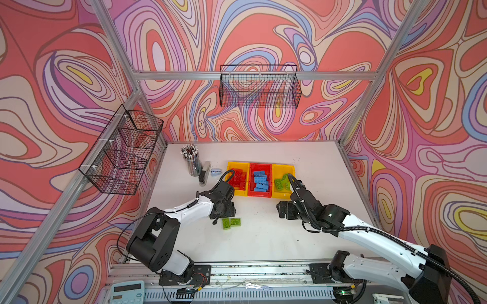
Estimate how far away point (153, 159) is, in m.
1.16
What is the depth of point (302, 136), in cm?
127.0
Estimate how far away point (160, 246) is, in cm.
43.5
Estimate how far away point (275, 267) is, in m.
0.78
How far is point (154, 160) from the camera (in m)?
1.17
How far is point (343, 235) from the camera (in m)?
0.53
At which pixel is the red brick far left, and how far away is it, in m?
(242, 177), 0.996 m
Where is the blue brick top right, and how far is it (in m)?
(258, 175), 1.038 m
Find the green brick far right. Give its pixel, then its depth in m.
(279, 183), 1.013 m
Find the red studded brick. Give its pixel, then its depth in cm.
(243, 185), 98.8 cm
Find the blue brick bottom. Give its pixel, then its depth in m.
(261, 187), 0.975 m
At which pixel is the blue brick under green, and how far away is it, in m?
(263, 181), 0.998 m
